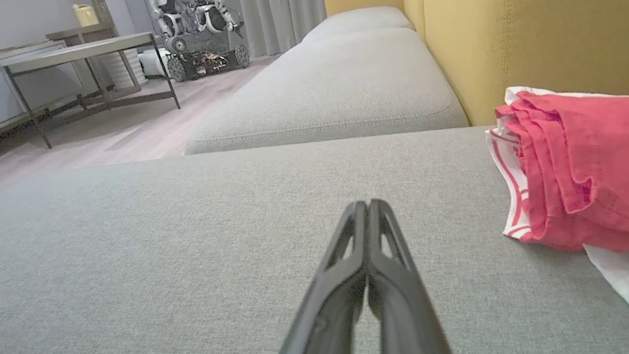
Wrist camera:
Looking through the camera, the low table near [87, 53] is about 210.8 cm away.
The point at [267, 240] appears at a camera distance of 30.2 cm.
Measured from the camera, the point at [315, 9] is 364.6 cm away.
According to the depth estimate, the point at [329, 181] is 36.8 cm from the camera.
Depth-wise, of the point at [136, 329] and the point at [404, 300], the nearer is the point at [404, 300].
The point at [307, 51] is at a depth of 124.4 cm.
